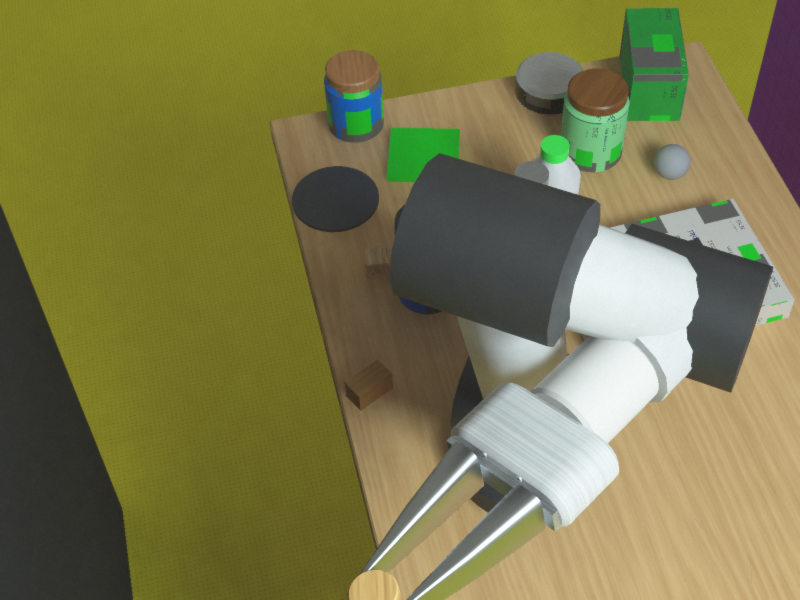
Query: Compute the norm of the vector from the jar at (595, 119) to the ball at (672, 161). I need it in meters.
Result: Roughly 0.11 metres.
Query: If you stretched a string from the spot at pixel (662, 91) straight to the spot at pixel (314, 102), how long would it be in meters?
Result: Roughly 1.41 metres.
Query: what depth is the ball at (672, 161) at
I need it in meters.
Result: Roughly 1.49 metres.
Query: Estimate the real-world distance between the block at (369, 385) and the spot at pixel (537, 95). I need it in meters.
Result: Roughly 0.47 metres.
